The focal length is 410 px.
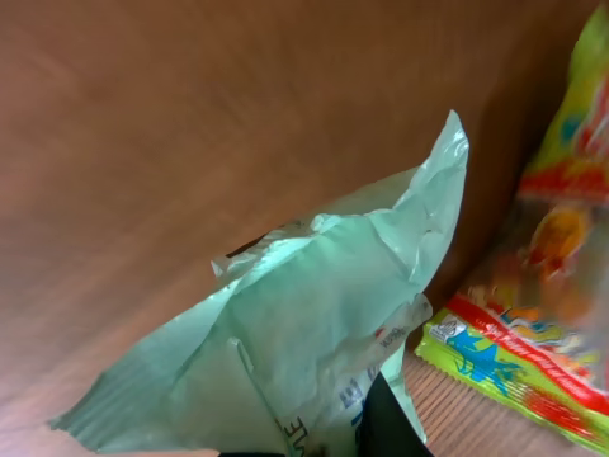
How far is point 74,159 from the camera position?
0.165m

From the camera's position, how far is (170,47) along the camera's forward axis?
0.171 meters

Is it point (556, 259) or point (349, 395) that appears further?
point (556, 259)

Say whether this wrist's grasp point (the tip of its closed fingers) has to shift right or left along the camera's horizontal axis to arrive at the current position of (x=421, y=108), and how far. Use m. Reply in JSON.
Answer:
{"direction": "right", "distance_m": 0.049}

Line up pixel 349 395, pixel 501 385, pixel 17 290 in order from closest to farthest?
1. pixel 349 395
2. pixel 17 290
3. pixel 501 385

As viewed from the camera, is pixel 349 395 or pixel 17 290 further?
pixel 17 290

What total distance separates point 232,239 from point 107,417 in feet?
0.339

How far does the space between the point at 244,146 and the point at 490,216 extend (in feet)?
0.397

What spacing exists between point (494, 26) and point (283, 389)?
0.203m

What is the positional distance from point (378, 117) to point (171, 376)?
146mm

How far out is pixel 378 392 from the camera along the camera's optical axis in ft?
0.241

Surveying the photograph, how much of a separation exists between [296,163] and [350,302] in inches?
4.18

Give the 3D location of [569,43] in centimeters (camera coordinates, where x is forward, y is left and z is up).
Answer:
(20.5, -13.9, 9.7)

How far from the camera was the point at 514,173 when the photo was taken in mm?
198

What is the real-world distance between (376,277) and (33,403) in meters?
0.150

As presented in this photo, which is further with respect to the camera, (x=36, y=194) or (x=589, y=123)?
(x=589, y=123)

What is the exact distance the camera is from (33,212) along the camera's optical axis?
0.162 metres

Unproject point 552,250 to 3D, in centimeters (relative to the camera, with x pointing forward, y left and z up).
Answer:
(18.7, -11.8, -1.1)

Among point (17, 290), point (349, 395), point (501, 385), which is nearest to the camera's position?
point (349, 395)

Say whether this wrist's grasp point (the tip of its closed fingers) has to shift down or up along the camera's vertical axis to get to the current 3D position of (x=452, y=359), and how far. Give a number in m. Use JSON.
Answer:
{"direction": "down", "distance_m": 0.025}

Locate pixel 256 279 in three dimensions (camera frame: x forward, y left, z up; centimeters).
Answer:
(8.3, 0.9, -1.0)

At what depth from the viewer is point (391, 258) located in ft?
0.291

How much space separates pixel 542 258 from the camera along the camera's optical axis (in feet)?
0.613

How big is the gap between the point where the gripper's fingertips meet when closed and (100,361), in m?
0.112

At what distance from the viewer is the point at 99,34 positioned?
0.167 metres

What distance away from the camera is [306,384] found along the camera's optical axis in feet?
0.251

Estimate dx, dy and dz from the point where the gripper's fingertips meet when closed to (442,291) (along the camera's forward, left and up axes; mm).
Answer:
(95, -59, 5)
